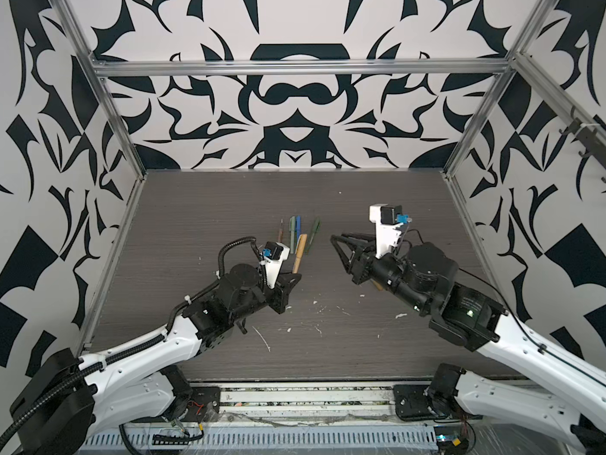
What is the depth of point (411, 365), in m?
0.812
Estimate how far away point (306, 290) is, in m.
0.934
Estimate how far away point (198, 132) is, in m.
1.159
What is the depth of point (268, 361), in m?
0.815
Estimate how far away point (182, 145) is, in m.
1.203
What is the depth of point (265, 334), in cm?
85.8
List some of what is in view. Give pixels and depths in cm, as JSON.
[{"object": "dark green pen", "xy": [315, 229], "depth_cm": 106.5}]
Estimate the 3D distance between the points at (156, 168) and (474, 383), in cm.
118.9
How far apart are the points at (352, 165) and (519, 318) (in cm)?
72.4
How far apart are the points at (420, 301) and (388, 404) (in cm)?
39.6
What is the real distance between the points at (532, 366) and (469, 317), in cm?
9.5
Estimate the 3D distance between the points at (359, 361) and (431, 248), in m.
0.461
